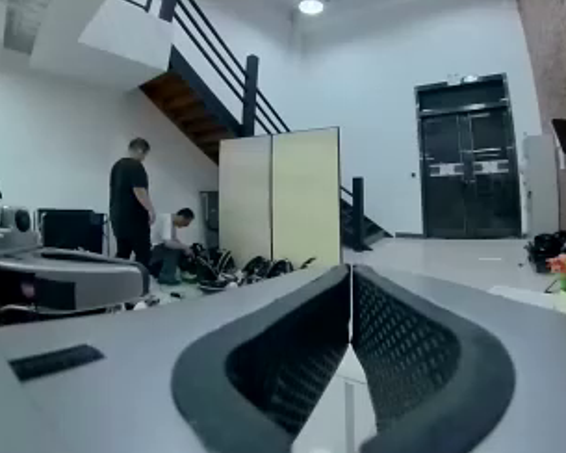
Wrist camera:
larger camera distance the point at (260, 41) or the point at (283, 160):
The point at (260, 41).
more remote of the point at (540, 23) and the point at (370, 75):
The point at (370, 75).
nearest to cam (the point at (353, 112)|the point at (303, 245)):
The point at (303, 245).
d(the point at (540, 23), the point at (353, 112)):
4.2 m.
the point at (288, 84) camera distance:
6.4 m.
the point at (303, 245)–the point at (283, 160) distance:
1.0 m.
